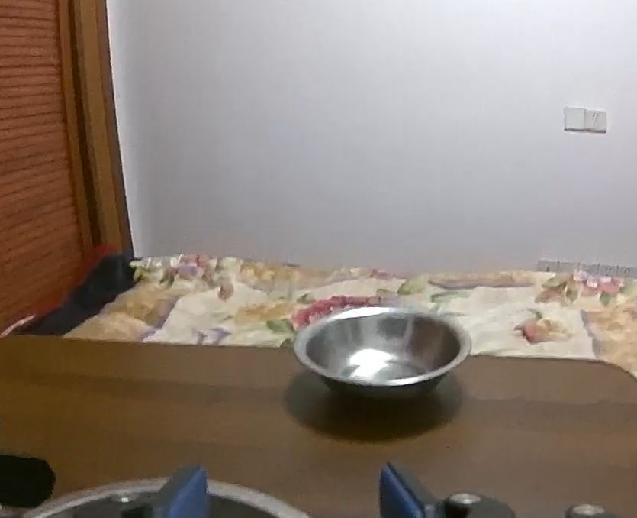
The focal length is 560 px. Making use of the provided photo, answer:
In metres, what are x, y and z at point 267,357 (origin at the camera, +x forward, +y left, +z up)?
(0.464, 0.042, -0.082)

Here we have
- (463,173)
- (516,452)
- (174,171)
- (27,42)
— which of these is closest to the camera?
(516,452)

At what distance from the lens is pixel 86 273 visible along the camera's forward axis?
1360 millimetres

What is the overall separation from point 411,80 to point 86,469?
6.347ft

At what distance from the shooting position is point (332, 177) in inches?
85.81

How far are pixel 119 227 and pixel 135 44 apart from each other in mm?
804

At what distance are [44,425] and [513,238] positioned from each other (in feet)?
6.37

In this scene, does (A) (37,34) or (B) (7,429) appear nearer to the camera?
(B) (7,429)

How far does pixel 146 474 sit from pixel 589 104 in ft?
6.66

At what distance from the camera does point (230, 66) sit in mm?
2159

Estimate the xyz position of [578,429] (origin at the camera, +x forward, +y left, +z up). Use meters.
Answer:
(0.332, -0.173, -0.107)

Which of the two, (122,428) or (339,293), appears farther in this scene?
(339,293)

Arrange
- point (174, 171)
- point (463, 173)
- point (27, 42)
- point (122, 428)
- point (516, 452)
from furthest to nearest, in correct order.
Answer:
1. point (174, 171)
2. point (463, 173)
3. point (27, 42)
4. point (122, 428)
5. point (516, 452)

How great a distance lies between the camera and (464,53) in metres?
1.94

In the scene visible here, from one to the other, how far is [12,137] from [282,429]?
1090mm

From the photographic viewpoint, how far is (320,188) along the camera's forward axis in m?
2.20

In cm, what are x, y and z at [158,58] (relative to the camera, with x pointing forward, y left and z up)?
(222.4, 66.1, 86.5)

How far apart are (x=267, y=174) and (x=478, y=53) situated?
948 mm

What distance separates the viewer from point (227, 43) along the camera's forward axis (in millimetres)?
2139

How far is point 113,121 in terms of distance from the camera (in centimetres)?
226.4

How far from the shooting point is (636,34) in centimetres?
174.2

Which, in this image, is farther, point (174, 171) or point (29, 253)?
point (174, 171)

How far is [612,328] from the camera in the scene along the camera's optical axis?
109.6 centimetres
